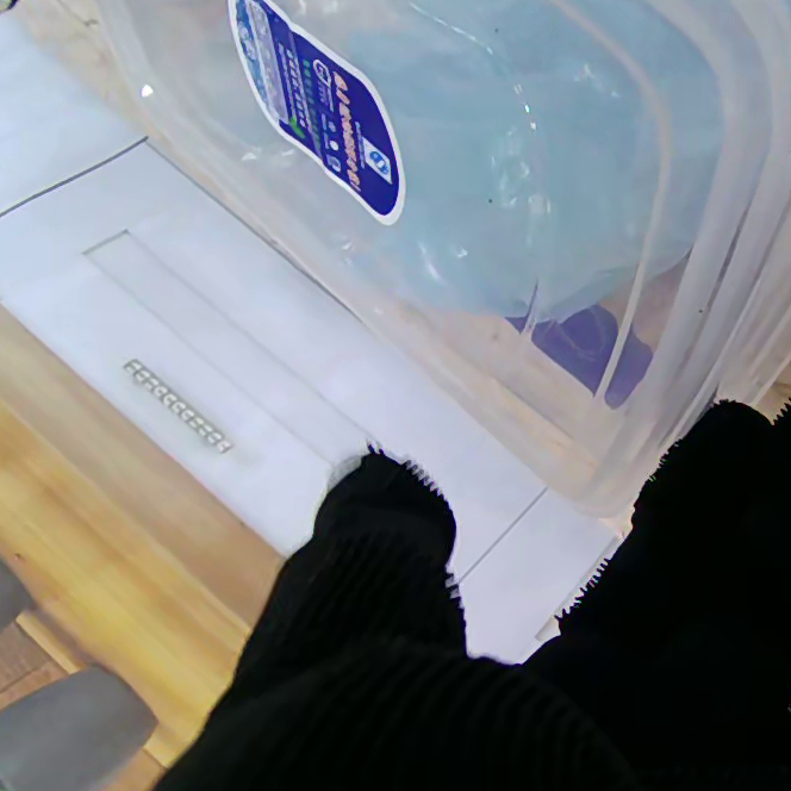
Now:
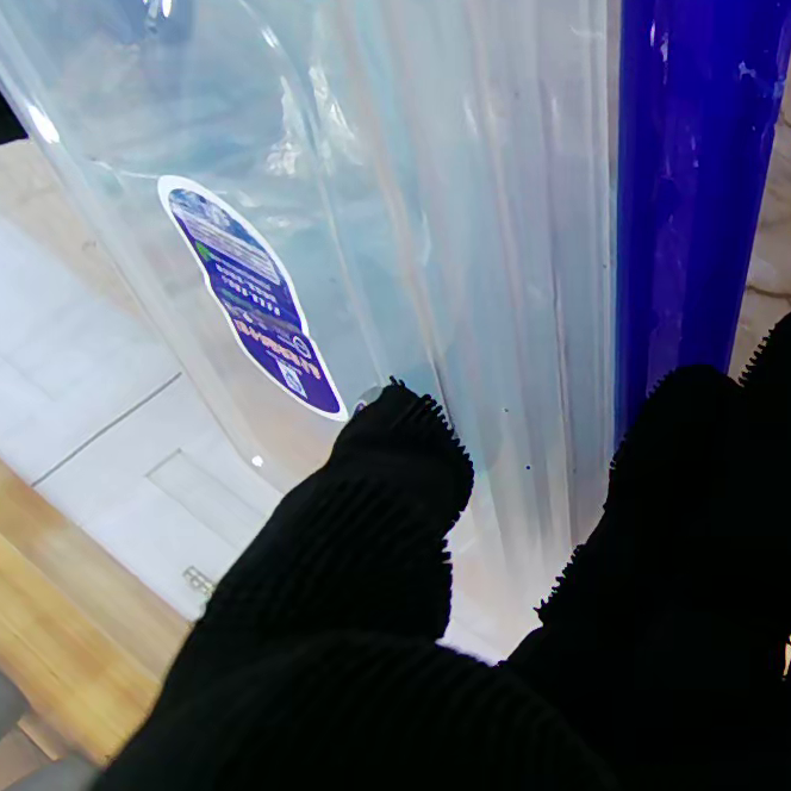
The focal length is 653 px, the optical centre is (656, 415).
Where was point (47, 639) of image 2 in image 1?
out of view
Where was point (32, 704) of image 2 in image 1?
out of view
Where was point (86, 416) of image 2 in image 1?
[13, 179]
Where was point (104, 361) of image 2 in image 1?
[39, 121]
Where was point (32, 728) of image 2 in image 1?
out of view
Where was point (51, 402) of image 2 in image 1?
out of view
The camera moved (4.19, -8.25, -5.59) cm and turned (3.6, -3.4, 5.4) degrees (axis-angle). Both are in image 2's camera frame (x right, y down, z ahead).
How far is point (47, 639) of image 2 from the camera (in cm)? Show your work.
Same point in image 1: out of view, so can't triangulate
Estimated depth ≈ 39.2 cm
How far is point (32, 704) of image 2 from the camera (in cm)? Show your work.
Same point in image 1: out of view, so can't triangulate
Estimated depth ≈ 36.8 cm
